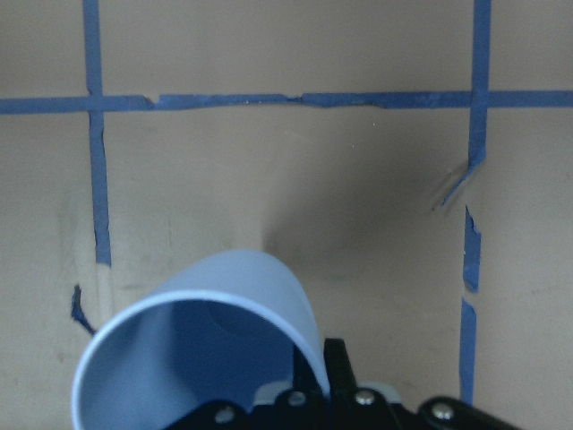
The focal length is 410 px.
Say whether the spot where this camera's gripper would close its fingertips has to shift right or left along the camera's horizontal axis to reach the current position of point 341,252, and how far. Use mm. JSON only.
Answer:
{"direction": "right", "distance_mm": 21}

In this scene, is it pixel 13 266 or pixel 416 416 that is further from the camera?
pixel 13 266

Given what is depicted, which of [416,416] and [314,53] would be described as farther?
[314,53]

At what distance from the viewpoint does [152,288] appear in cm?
27.3

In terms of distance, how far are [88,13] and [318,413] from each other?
264 millimetres

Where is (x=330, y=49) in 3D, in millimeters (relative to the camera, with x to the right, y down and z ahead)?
(23, -97, 248)

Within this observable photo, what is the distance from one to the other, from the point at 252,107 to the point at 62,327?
19.6 centimetres

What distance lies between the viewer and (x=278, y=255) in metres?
0.265

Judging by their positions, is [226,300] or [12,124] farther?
[12,124]

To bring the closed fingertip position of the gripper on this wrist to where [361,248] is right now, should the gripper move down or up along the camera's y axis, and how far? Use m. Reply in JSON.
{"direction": "up", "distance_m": 0.037}

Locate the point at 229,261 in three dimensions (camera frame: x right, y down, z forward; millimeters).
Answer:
(-28, 22, 187)

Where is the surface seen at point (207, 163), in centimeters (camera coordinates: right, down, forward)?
(-5.3, -3.1, 26.0)

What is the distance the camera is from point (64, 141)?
10.39 inches

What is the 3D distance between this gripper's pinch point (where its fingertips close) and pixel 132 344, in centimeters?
7.3

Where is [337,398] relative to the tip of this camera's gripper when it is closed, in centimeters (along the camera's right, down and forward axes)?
(0.2, -0.7, -4.2)

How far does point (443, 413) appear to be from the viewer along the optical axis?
4.08 inches

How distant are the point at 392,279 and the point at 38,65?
0.261 metres

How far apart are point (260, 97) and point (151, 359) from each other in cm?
16.0

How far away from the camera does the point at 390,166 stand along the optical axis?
0.254m

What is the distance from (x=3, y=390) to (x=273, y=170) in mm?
245

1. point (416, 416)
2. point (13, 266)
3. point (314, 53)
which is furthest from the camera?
point (13, 266)

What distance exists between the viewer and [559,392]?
26.5 cm

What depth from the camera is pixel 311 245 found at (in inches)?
10.35

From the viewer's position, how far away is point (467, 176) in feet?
0.828

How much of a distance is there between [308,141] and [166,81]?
0.311ft

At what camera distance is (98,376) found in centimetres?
13.9

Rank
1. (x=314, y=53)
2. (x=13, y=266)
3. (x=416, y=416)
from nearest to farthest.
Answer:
(x=416, y=416), (x=314, y=53), (x=13, y=266)
